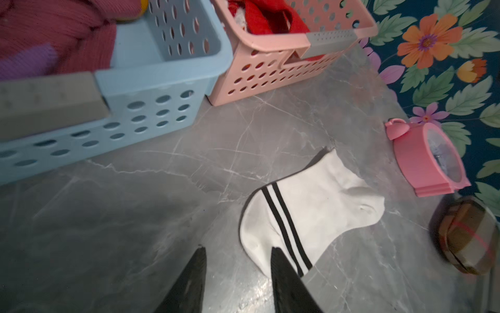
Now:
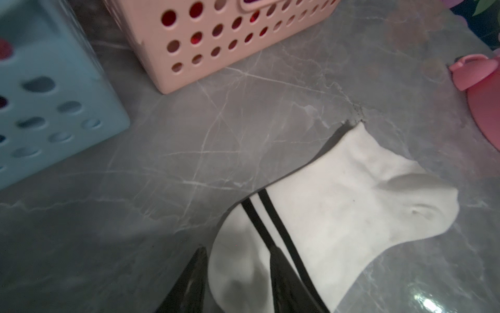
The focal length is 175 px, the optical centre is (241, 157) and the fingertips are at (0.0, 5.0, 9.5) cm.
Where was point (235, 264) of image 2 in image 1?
[257, 228]
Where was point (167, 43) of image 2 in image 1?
[237, 78]
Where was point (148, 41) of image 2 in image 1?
[230, 75]
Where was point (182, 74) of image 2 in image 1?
[231, 96]
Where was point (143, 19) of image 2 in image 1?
[235, 67]
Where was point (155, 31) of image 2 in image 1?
[236, 72]
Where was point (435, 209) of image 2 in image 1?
[372, 208]
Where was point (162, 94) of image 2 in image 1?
[212, 105]
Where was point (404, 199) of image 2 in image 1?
[356, 200]
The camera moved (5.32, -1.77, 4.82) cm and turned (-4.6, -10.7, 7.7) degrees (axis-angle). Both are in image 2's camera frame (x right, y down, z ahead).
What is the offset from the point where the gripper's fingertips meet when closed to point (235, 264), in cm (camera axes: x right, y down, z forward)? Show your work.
Same point in image 1: (257, 228)
Lens distortion: small
With the camera's turn undone = (257, 228) rotated by (4.6, 10.7, -7.7) degrees = (299, 210)
Shift in x = 299 − 235 = 64 px
Pixels from centre = 299 − 241 = 58 px
Depth = (focal length × move right − pixels from centre × move ahead) / shift = (175 × 5.32 − 58 × 4.82) / 64 = (931 − 279.56) / 64 = 651.44 / 64 = 10.2 cm
Right of the camera ≈ -0.4 cm
Down from the camera ≈ 5.8 cm
From the fingertips = (right, down, depth) − fingertips = (-0.4, 5.8, 10.2) − (0.0, 5.0, 9.5) = (-0.4, 0.8, 0.7) cm
Between the fingers? maybe
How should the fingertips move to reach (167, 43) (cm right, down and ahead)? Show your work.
Same point in image 1: (237, 78)
Lens distortion: small
With the camera's turn undone = (237, 78) rotated by (4.6, 10.7, -7.7) degrees = (258, 59)
Shift in x = 258 − 167 = 91 px
Pixels from centre = 258 − 241 = 17 px
Depth = (focal length × move right − pixels from centre × move ahead) / shift = (175 × 5.32 − 17 × 4.82) / 91 = (931 − 81.94) / 91 = 849.06 / 91 = 9.3 cm
Right of the camera ≈ -3.9 cm
Down from the camera ≈ -5.7 cm
From the fingertips = (right, down, depth) − fingertips = (-3.9, -5.7, 9.3) − (0.0, 5.0, 9.5) = (-3.9, -10.7, -0.2) cm
Between the fingers? no
